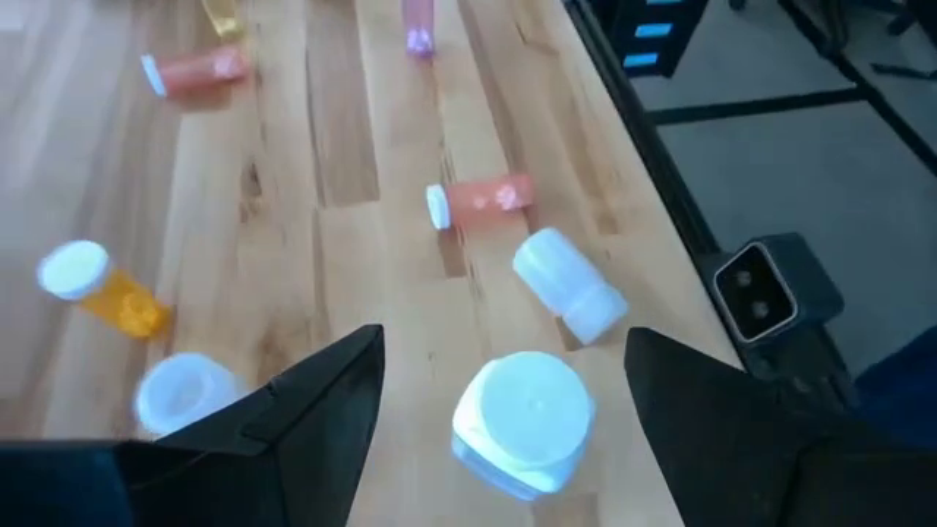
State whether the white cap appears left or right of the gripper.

Left, that's it.

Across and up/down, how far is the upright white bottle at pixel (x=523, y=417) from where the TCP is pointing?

You'd go 0.7 cm to the right and 4.6 cm down.

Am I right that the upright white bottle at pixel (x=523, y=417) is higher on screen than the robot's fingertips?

No.

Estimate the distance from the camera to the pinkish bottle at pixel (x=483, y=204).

Depth: 29.9 cm.

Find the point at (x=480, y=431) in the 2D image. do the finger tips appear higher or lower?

In the 2D image, the finger tips appear higher than the point at (x=480, y=431).

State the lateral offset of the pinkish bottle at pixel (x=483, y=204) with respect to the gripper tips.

0.3 cm to the left to line up with the pinkish bottle at pixel (x=483, y=204).

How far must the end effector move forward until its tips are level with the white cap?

Close to 5.7 cm.

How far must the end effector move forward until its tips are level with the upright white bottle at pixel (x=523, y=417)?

Roughly 3.5 cm.

